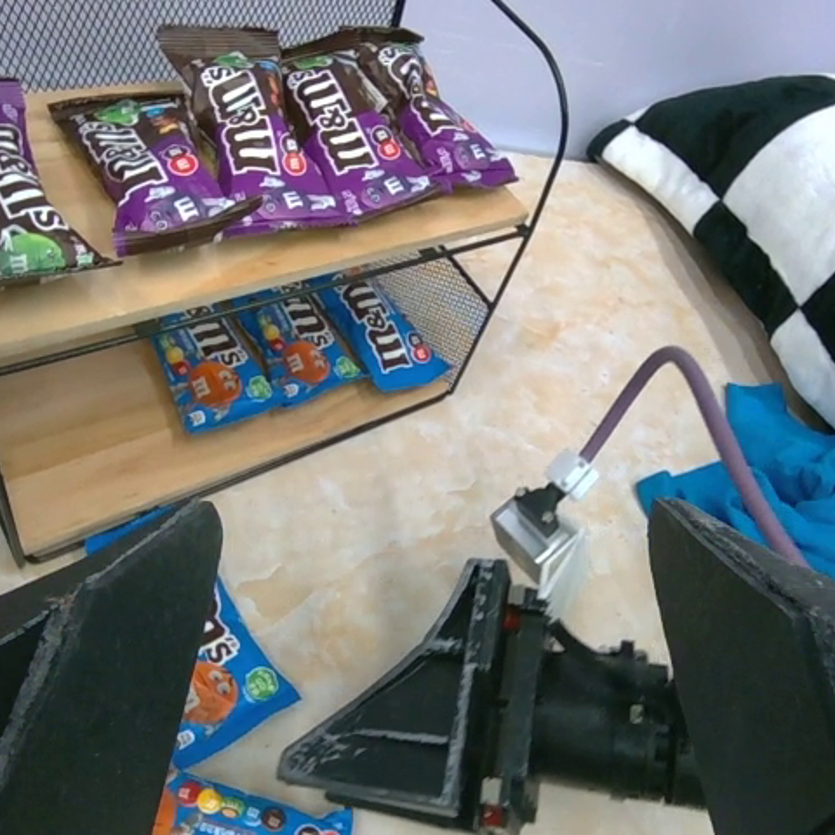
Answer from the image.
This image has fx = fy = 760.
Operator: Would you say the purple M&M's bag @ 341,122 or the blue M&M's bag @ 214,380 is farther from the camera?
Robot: The farther one is the blue M&M's bag.
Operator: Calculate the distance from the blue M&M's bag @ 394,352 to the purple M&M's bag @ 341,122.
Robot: My estimate is 0.172m.
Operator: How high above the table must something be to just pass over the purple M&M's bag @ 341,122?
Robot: It reaches 0.199m.
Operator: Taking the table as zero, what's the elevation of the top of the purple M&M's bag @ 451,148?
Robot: Its top is 0.198m up.
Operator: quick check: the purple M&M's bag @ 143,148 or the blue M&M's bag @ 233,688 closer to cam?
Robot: The purple M&M's bag is the nearer one.
